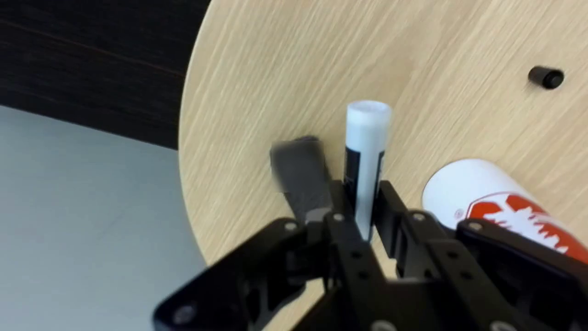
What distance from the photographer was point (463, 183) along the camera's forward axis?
0.317 meters

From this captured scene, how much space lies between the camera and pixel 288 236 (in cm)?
11.3

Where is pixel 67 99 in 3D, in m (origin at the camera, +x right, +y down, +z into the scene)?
(-0.727, -0.215, 1.069)

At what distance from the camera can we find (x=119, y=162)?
90.7 centimetres

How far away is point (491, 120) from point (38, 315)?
0.656 meters

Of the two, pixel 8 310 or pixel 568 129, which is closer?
pixel 568 129

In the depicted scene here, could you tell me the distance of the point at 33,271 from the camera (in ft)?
1.838

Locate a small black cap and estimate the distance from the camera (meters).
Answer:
(545, 77), 0.291 meters

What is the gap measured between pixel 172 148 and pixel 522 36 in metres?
0.962

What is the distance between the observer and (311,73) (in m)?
0.312

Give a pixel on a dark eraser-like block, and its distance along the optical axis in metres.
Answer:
[301,172], 0.328 metres

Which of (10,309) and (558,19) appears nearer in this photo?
(558,19)

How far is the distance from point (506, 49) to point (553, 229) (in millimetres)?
161

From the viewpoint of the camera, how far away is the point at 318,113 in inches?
12.98

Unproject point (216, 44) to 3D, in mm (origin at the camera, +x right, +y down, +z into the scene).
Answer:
(-72, -109, 301)

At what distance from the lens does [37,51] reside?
39.51 inches

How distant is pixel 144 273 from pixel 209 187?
1.166ft

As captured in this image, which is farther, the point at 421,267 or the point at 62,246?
the point at 62,246

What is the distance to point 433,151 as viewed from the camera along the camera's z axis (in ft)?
1.139
